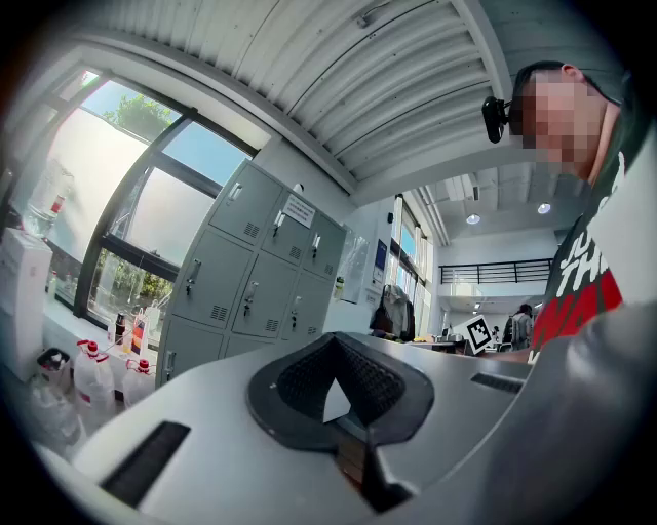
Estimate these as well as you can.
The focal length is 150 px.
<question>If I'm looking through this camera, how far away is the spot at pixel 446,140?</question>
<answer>around 1101mm</answer>
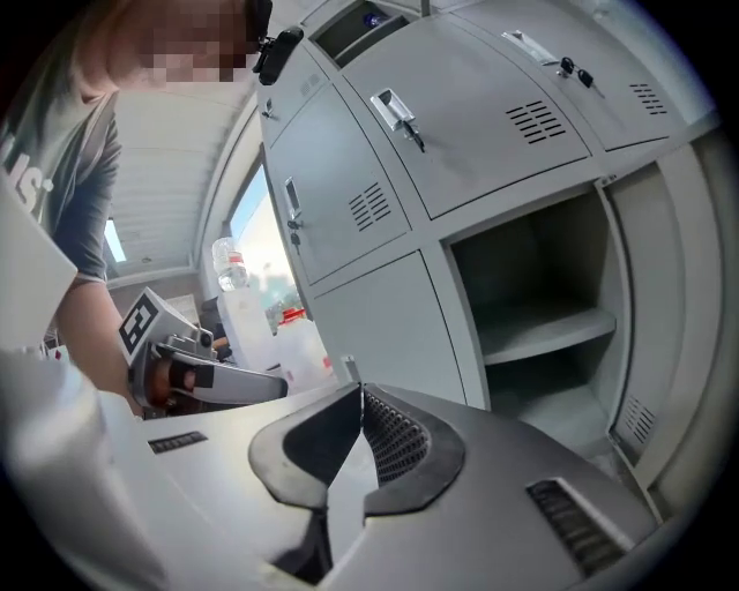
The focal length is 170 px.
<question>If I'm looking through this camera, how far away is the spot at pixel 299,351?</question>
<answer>around 770mm</answer>
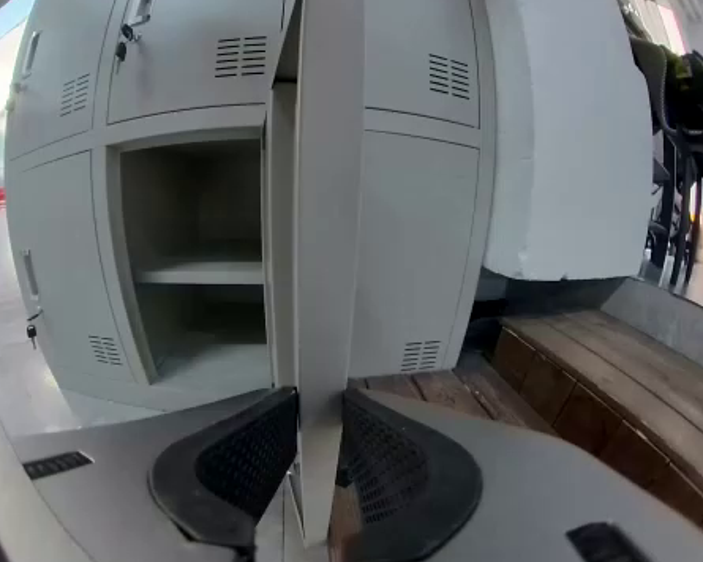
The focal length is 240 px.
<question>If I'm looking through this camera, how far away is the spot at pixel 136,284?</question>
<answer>around 317mm</answer>
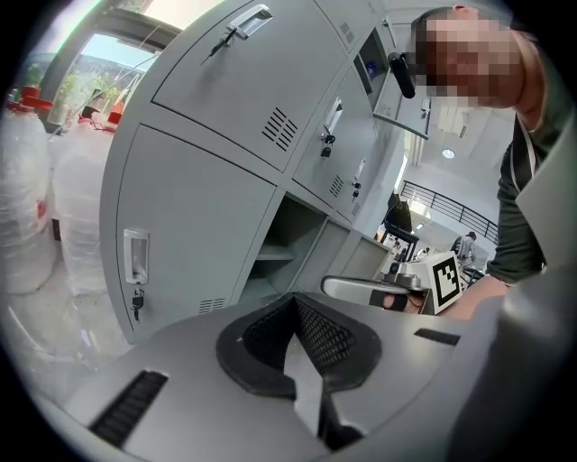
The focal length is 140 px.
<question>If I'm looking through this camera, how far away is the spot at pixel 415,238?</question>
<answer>around 1036mm</answer>
